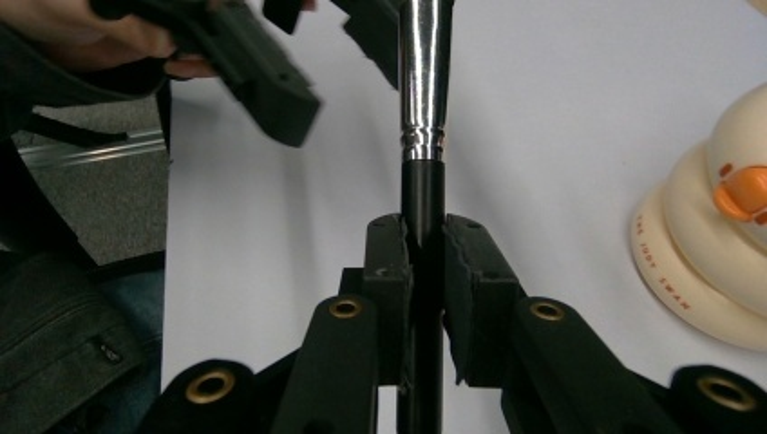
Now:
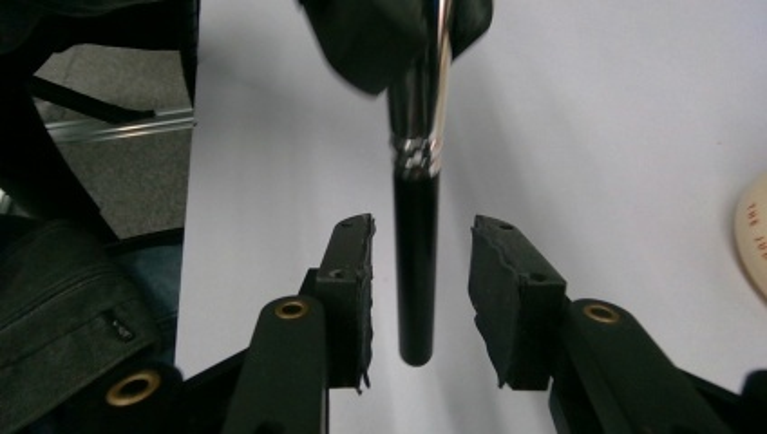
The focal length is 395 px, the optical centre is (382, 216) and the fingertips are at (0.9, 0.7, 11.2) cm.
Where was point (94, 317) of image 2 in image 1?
[83, 343]
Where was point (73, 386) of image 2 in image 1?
[66, 407]
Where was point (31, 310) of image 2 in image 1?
[22, 340]
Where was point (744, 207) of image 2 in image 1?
[635, 218]
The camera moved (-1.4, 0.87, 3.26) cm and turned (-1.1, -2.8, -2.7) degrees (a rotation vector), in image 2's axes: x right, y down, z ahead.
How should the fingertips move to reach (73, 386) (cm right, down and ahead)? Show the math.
In image 1: (66, 407)
Lens distortion: small
With the camera's turn undone = (66, 407) rotated by (1.1, 2.8, 2.7) degrees = (91, 377)
Shift in x = 91 - 73 = 18 px
Pixels from centre = 91 - 382 = -291 px
Depth = (focal length * move right - pixels from centre * move ahead) / shift = (395 * (-1.4) - (-291) * 3.26) / 18 = (-553 - (-948.66)) / 18 = 395.66 / 18 = 22.0 cm
Right of the camera ~ -17.4 cm
Down from the camera ~ 9.6 cm
From the fingertips = (right, down, depth) - fingertips = (-17.4, 9.6, 22.0) - (0.9, 0.7, 11.2) = (-18.3, 8.9, 10.8) cm
Between the fingers? no
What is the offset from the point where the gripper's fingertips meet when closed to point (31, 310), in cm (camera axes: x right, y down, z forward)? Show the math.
In image 1: (22, 340)
Lens distortion: small
With the camera's turn undone = (22, 340) rotated by (1.1, 2.8, 2.7) degrees = (53, 311)
Shift in x = 53 - 31 = 22 px
Pixels from centre = 53 - 382 = -329 px
Depth = (focal length * move right - pixels from centre * move ahead) / shift = (395 * (-1.4) - (-329) * 3.26) / 22 = (-553 - (-1072.54)) / 22 = 519.54 / 22 = 23.6 cm
Right of the camera ~ -21.2 cm
Down from the camera ~ 5.6 cm
From the fingertips = (right, down, depth) - fingertips = (-21.2, 5.6, 23.6) - (0.9, 0.7, 11.2) = (-22.1, 4.9, 12.4) cm
Between the fingers? no
